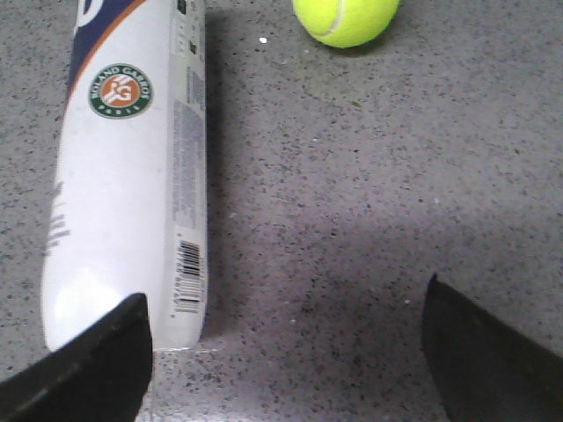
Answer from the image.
The lateral move that lines the hand up with the tennis ball is 3.4 centimetres right.
Along where the gripper points, the separation between its tips and the tennis ball is 17.9 centimetres.
